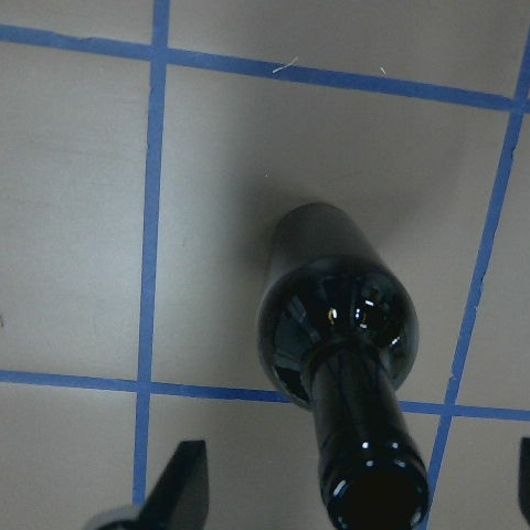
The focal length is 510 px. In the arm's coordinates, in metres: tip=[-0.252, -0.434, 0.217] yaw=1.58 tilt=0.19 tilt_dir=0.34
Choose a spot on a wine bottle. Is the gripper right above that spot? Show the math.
Wine bottle: pixel (337, 322)
Going straight down, the gripper lands at: (359, 450)
Offset right in the image ≈ -0.003 m
Offset up in the image ≈ 0.024 m
Image right, in the arm's axes = (cos(yaw), sin(yaw)) = (cos(1.58), sin(1.58)) = (-0.009, 1.000)
Image up, in the arm's axes = (-sin(yaw), cos(yaw)) = (-1.000, -0.009)
Move = offset right × image right + offset up × image up = -0.003 × (-0.009, 1.000) + 0.024 × (-1.000, -0.009) = (-0.024, -0.003) m
New position = tip + move = (-0.252, -0.434) + (-0.024, -0.003) = (-0.276, -0.437) m
Length of the move = √((-0.024)² + (-0.003)²) = 0.024 m
Lined up (within 0.02 m)? 0.024 ≥ 0.02, so no
